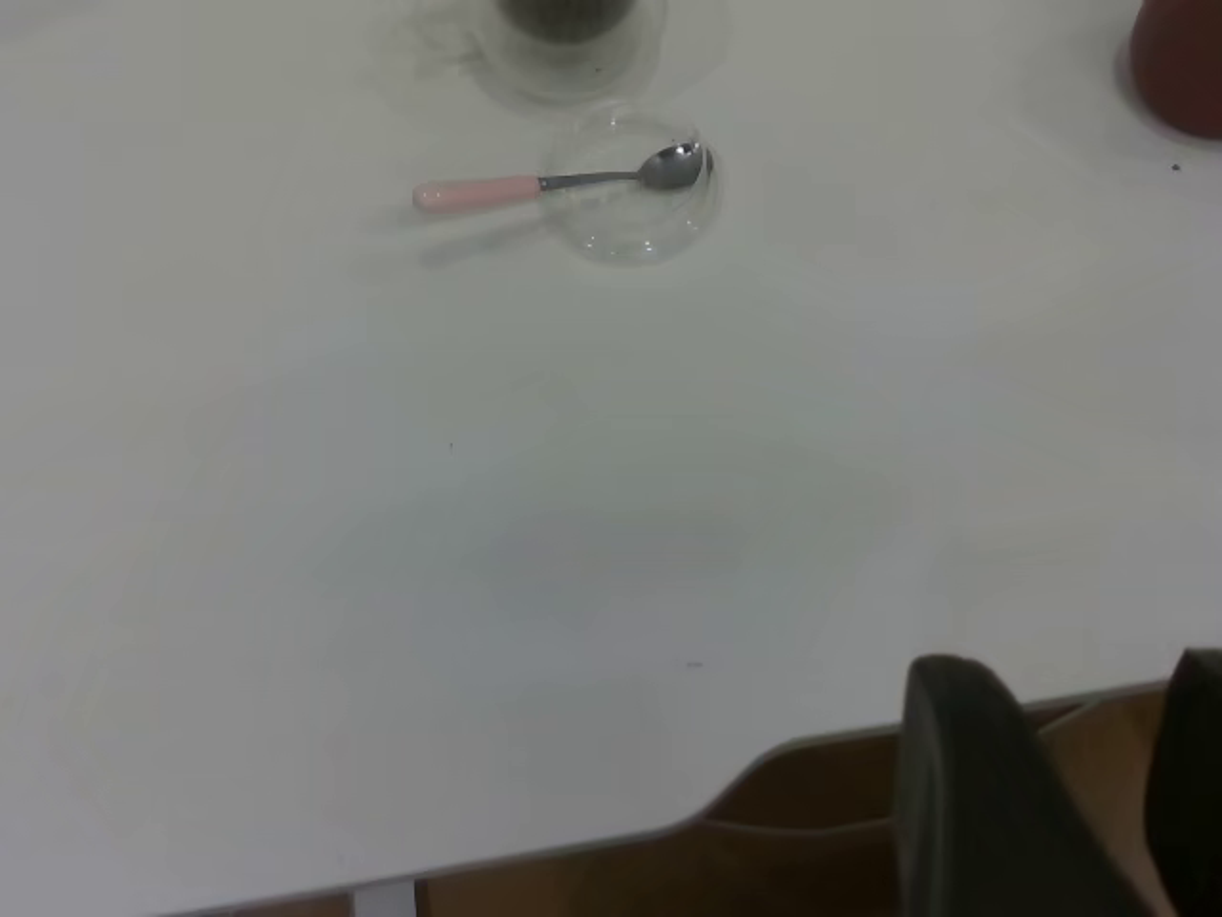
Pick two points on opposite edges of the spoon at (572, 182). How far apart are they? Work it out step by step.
Actual span: about 14.2 cm
Opposite edges: (416, 207), (703, 163)
Span in pixels = sqrt((703 - 416)^2 + (207 - 163)^2) = 290 px
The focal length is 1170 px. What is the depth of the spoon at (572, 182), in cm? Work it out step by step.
Depth = focal length * actual span / span in pixels = 1170 * 14.2 / 290 = 57.3 cm
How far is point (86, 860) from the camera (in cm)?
45.4
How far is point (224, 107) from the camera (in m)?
0.610
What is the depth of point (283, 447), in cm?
52.6
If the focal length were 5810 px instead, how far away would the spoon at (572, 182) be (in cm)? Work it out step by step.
Depth = focal length * actual span / span in pixels = 5810 * 14.2 / 290 = 284.5 cm
